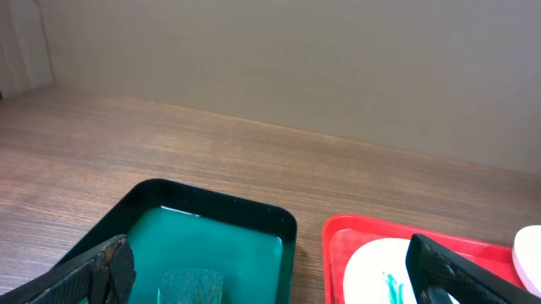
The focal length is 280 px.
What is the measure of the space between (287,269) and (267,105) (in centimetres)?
40.4

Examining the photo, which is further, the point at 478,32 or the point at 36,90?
the point at 36,90

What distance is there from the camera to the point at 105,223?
0.857ft

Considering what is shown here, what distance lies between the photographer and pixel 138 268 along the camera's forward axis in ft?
0.862

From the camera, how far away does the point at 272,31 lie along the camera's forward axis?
0.530 meters

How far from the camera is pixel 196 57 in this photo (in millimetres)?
566

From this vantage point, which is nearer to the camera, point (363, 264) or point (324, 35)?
point (363, 264)

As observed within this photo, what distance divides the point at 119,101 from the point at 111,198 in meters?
0.330

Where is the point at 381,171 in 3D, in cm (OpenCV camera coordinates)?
(20.7, 3.6, 51.7)

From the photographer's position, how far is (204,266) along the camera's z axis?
27.7cm

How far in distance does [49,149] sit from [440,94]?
2.316 ft

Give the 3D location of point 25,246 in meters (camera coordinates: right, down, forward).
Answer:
(-0.240, 0.091, 0.264)

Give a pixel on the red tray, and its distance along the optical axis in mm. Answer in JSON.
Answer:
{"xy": [336, 245], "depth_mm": 332}

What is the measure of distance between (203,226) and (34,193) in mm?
207

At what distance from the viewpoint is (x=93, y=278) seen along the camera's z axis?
0.249ft

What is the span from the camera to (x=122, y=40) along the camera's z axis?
563 mm

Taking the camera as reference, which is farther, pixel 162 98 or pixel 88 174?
pixel 162 98

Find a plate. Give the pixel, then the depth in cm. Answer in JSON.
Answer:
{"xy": [385, 272], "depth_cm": 30.2}

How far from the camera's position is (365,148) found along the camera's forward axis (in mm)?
594
